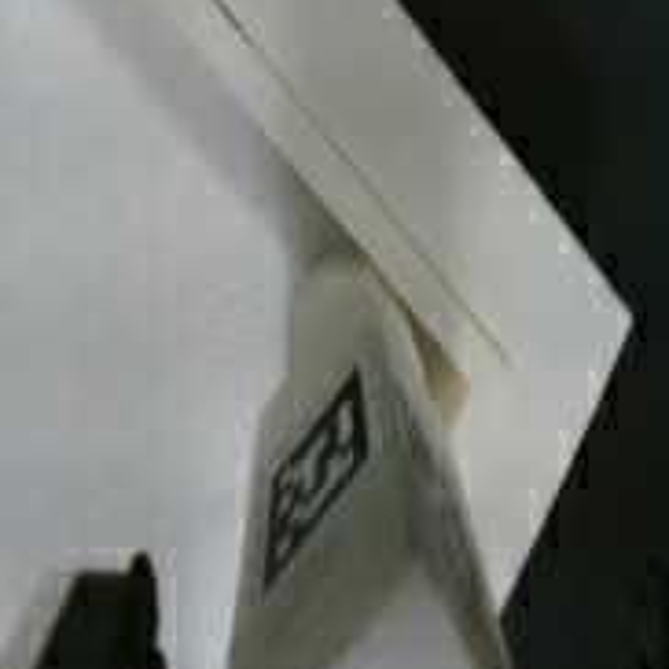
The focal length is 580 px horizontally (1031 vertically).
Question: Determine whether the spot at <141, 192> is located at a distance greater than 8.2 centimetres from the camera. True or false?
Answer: true

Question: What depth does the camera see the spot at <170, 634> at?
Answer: The spot at <170, 634> is at a depth of 17 centimetres.

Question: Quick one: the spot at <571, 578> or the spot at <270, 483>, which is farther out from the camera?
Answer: Of the pair the spot at <270, 483> and the spot at <571, 578>, the one farther out is the spot at <571, 578>.

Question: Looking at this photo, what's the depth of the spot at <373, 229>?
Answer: From where the picture was taken, the spot at <373, 229> is about 12 centimetres away.

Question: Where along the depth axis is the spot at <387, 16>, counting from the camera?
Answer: From the lens, the spot at <387, 16> is about 11 centimetres away.

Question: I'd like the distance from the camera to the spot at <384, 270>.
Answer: The camera sees the spot at <384, 270> at a depth of 12 centimetres.

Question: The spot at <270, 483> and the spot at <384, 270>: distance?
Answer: The spot at <270, 483> and the spot at <384, 270> are 4 centimetres apart.

